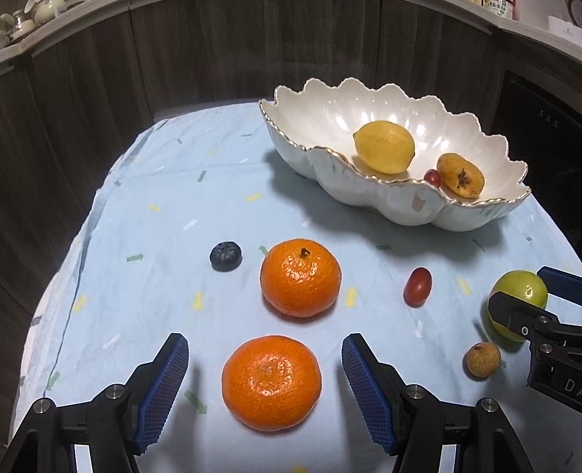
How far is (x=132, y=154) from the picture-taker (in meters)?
0.295

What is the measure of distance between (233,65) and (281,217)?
53.6 centimetres

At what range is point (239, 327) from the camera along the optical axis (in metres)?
0.148

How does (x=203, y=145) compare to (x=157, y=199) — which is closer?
(x=157, y=199)

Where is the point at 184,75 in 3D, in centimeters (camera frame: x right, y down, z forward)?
(-24.8, -40.5, 55.5)

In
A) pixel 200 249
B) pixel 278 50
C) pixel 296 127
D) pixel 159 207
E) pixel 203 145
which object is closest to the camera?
pixel 200 249

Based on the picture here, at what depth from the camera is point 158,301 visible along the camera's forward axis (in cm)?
15.6

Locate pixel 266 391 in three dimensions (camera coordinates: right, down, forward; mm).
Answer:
(-9, 60, 95)

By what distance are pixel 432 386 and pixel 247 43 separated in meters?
0.688

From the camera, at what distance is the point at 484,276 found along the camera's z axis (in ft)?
0.595

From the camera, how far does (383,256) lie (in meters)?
0.193

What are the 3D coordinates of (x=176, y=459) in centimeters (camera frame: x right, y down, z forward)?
(-5.3, 10.6, 9.0)

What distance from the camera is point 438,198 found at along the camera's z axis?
0.150 meters

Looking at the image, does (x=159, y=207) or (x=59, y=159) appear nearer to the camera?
(x=159, y=207)

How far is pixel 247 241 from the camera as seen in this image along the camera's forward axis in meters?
0.199

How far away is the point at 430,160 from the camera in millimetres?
304

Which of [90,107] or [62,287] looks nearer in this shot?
[62,287]

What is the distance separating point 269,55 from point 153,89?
0.983 ft

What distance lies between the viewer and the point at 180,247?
0.192 m

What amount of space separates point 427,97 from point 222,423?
0.428 meters

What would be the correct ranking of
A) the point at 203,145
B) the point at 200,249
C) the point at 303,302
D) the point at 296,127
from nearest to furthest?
the point at 303,302 < the point at 200,249 < the point at 296,127 < the point at 203,145

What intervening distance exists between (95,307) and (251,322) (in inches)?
4.35

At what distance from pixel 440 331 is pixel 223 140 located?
0.307 meters
